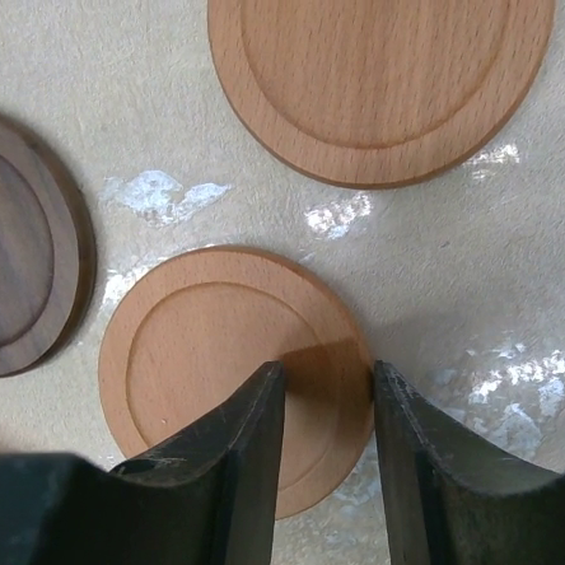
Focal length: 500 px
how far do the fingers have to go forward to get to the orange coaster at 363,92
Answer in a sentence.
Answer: The gripper's remaining advance to be level with the orange coaster at 363,92 is 0.049 m.
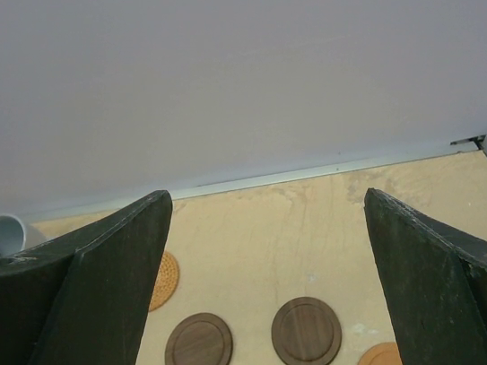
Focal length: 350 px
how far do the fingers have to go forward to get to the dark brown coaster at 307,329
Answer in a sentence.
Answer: The gripper's remaining advance to be level with the dark brown coaster at 307,329 is 0.035 m.
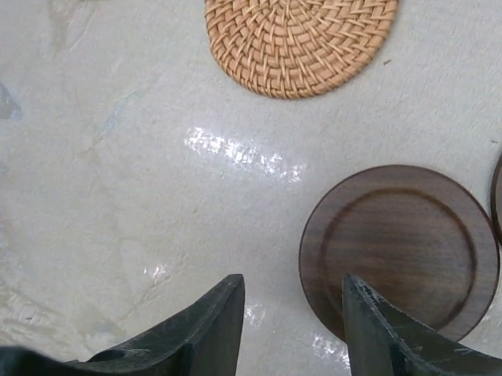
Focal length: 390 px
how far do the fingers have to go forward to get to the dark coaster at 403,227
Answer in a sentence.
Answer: The gripper's remaining advance to be level with the dark coaster at 403,227 is 0.034 m.
